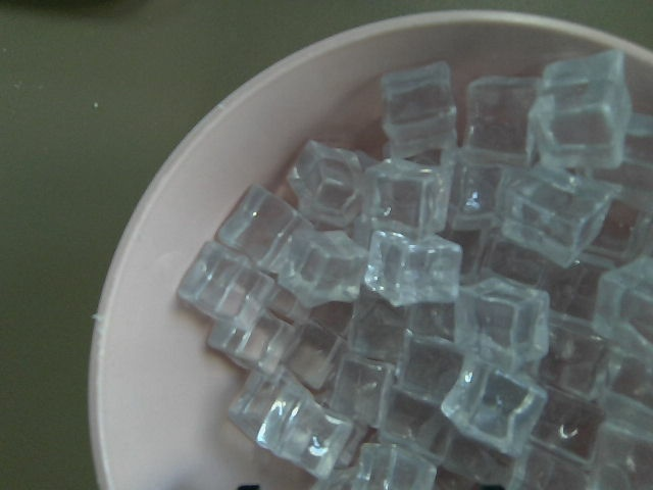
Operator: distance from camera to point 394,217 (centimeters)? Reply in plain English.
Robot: Point 394,217 sits 15.8 cm from the camera.
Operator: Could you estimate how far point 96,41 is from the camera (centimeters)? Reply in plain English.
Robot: From the viewpoint of this photo, point 96,41 is 24.7 cm away.
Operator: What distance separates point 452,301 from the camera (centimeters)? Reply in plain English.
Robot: The camera sees point 452,301 at a depth of 15.9 cm.
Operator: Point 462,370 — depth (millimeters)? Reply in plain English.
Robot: Point 462,370 is at a depth of 158 mm.
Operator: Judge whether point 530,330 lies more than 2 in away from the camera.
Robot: yes
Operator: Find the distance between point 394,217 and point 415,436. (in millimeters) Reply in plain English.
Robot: The real-world distance between point 394,217 and point 415,436 is approximately 77 mm.
